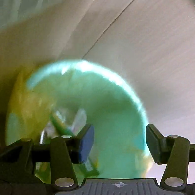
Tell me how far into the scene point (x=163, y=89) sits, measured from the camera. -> 34.2 cm.
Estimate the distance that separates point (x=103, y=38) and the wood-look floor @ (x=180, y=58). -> 15.5 cm.
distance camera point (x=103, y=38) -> 35.5 cm.
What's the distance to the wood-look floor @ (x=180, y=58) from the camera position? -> 28.3 cm.
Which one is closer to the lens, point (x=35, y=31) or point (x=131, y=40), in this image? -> Point (x=35, y=31).
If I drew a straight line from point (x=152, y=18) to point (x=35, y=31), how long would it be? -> 18.5 cm.
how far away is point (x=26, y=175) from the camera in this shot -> 6.6 cm.
